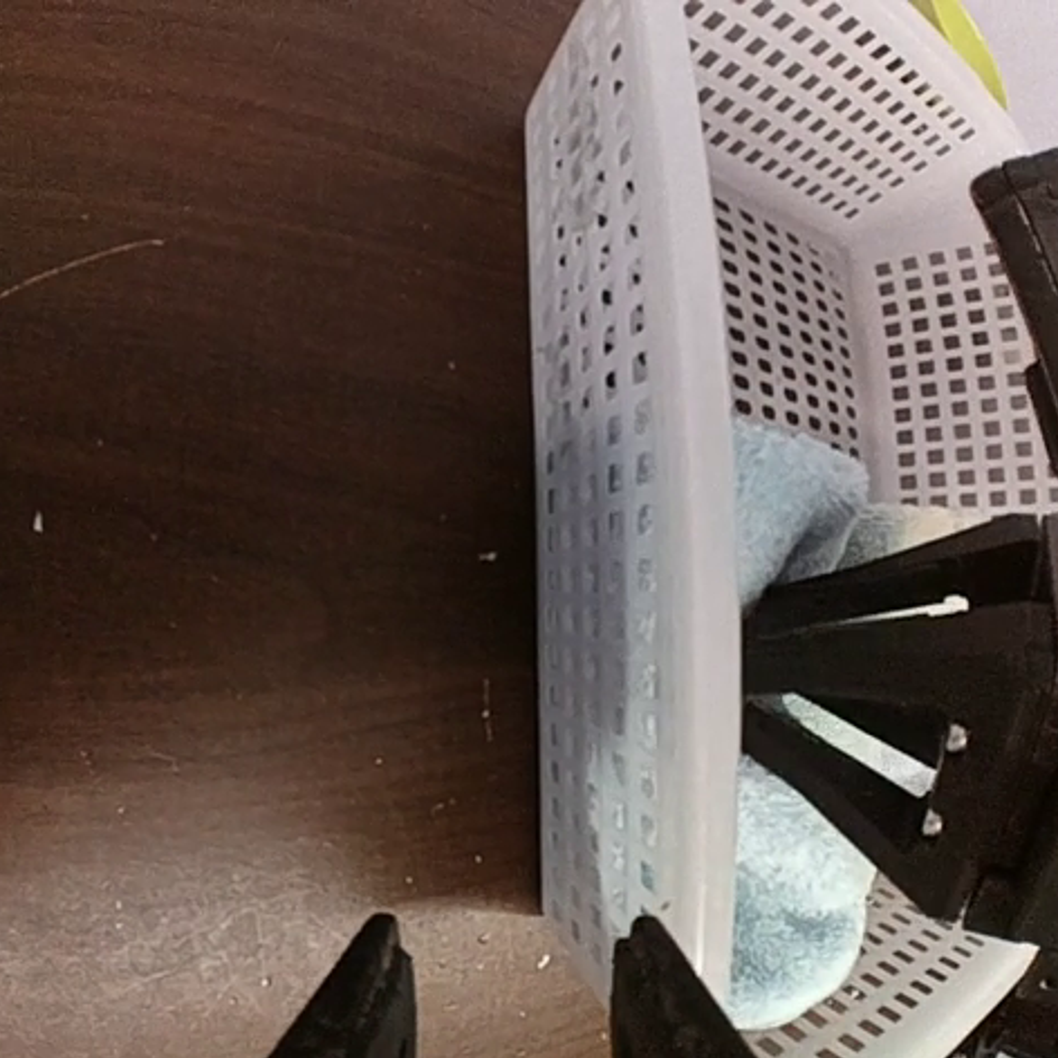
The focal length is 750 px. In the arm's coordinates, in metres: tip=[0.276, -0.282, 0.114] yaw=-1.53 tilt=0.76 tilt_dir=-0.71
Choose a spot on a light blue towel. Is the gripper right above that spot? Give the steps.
Light blue towel: pixel (796, 875)
Spot straight below the gripper: (289, 801)
Error right in the image ≈ 0.113 m
Error up in the image ≈ -0.022 m
Image right, in the arm's axes = (cos(yaw), sin(yaw)) = (cos(-1.53), sin(-1.53)) = (0.041, -0.999)
Image up, in the arm's axes = (-sin(yaw), cos(yaw)) = (0.999, 0.041)
Move = error right * image right + error up * image up = 0.113 * (0.041, -0.999) + (-0.022) * (0.999, 0.041) = (-0.017, -0.114) m
Goal = tip + move = (0.276, -0.282) + (-0.017, -0.114) = (0.259, -0.396) m
Length of the move = sqrt((-0.017)^2 + (-0.114)^2) = 0.115 m
Lined up (within 0.02 m)? 0.115 >= 0.02, so no
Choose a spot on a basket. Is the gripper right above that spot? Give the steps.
Basket: pixel (758, 234)
Spot straight below the gripper: (289, 801)
Error right in the image ≈ 0.177 m
Error up in the image ≈ 0.207 m
Image right, in the arm's axes = (cos(yaw), sin(yaw)) = (cos(-1.53), sin(-1.53)) = (0.041, -0.999)
Image up, in the arm's axes = (-sin(yaw), cos(yaw)) = (0.999, 0.041)
Move = error right * image right + error up * image up = 0.177 * (0.041, -0.999) + 0.207 * (0.999, 0.041) = (0.214, -0.168) m
Goal = tip + move = (0.276, -0.282) + (0.214, -0.168) = (0.490, -0.450) m
Length of the move = sqrt(0.214^2 + (-0.168)^2) = 0.272 m
Lined up (within 0.02 m)? 0.272 >= 0.02, so no
